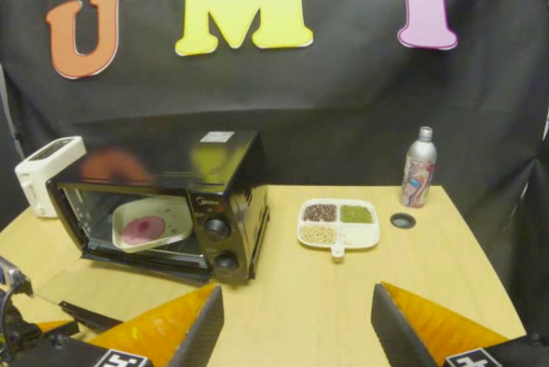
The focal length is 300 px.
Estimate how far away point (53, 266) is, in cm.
45.3
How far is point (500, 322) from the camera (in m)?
0.314
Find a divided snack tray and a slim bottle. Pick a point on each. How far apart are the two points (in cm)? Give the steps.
Divided snack tray: at (324, 232), depth ≈ 55.6 cm
Slim bottle: at (420, 155), depth ≈ 59.3 cm
Offset in the image plane ≈ 26.8 cm
Depth offset = 59.3 − 55.6 = 3.7 cm
Straight-line distance = √(offset in the image plane² + depth offset²) = √(26.8² + 3.7²) = 27.1 cm
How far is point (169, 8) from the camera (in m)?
0.646
